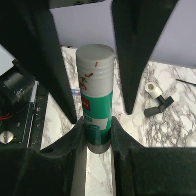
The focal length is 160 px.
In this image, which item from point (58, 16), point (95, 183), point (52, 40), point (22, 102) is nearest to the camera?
point (52, 40)

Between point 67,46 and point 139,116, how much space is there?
366 millimetres

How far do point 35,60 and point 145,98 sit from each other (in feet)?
1.665

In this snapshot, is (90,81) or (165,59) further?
(165,59)

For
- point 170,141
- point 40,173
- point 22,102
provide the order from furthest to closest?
1. point 170,141
2. point 22,102
3. point 40,173

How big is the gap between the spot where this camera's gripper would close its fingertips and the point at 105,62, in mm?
83

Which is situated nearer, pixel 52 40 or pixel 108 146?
pixel 52 40

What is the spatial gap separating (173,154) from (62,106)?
74mm

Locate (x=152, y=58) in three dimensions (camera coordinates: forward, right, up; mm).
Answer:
(701, 245, 176)

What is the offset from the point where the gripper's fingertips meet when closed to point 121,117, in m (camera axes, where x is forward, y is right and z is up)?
(0.333, 0.070, -0.039)

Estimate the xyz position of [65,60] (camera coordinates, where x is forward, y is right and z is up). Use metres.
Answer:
(0.550, -0.110, 0.128)

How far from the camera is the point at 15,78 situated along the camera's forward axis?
0.317 meters

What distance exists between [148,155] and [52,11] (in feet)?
1.916

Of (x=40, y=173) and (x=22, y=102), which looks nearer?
(x=40, y=173)

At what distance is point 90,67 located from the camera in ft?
0.250

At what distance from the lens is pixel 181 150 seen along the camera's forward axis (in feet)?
0.103

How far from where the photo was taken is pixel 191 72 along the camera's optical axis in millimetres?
670

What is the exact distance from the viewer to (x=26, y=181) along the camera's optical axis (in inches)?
1.65

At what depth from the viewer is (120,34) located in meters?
0.080

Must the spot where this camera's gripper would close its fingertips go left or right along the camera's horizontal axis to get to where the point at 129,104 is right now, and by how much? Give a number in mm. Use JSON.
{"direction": "right", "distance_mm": 18}

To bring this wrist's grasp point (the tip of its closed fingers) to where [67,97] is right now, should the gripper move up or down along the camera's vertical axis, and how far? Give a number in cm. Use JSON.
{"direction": "up", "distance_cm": 2.1}

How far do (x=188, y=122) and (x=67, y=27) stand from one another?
0.533m

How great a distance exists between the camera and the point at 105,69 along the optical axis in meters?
0.078

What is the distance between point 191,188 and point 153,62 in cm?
67.6

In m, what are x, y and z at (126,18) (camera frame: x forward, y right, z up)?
(0.066, 0.012, 0.033)

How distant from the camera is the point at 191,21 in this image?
54.9 cm

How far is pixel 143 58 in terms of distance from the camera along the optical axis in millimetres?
76
